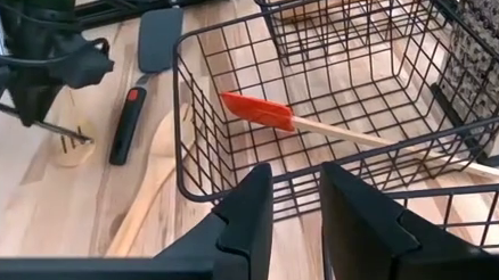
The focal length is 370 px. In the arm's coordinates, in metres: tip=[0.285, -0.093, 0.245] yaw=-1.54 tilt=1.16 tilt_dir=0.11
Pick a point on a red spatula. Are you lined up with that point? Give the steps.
Red spatula: pixel (259, 112)
Where the gripper would land if lowered straight down: below the image
Gap right in the image ≈ -0.055 m
Gap up in the image ≈ 0.232 m
Image right, in the arm's axes = (cos(yaw), sin(yaw)) = (cos(-1.54), sin(-1.54)) = (0.031, -1.000)
Image up, in the arm's axes = (-sin(yaw), cos(yaw)) = (1.000, 0.031)
Move = gap right * image right + gap up * image up = -0.055 * (0.031, -1.000) + 0.232 * (1.000, 0.031) = (0.230, 0.062) m
New position = tip + move = (0.285, -0.093) + (0.230, 0.062) = (0.515, -0.031) m
Distance to move = sqrt(0.230^2 + 0.062^2) = 0.238 m
Lined up (within 0.02 m)? 0.238 >= 0.02, so no
